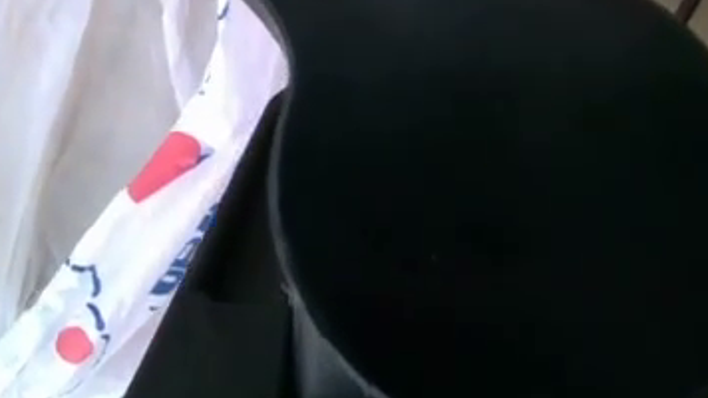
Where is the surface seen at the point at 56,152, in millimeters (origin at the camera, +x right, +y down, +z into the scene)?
(-156, -25, 343)

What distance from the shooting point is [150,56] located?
328 millimetres

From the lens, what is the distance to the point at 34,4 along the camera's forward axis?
0.31m

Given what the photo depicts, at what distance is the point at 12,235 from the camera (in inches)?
13.21

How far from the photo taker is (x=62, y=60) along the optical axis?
0.33 meters

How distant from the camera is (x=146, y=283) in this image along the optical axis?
0.23 m

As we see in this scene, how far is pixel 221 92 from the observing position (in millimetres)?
191

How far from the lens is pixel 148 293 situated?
0.750 feet

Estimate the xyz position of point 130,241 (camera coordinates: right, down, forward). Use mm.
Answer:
(-72, 14, 212)

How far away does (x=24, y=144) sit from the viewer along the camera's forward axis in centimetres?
32.8

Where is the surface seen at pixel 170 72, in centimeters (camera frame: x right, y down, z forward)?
(-9.0, -6.2, 31.4)

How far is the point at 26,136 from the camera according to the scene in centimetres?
32.8
